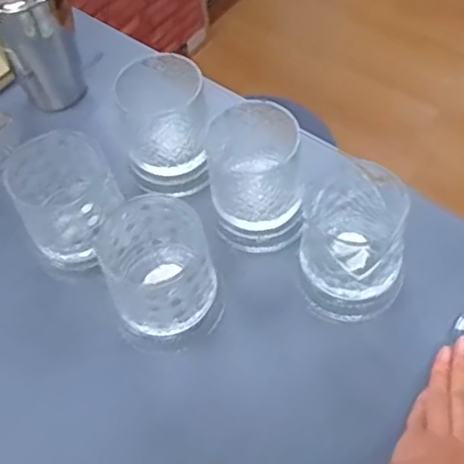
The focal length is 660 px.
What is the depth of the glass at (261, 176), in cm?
55.7
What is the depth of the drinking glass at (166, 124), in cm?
59.2
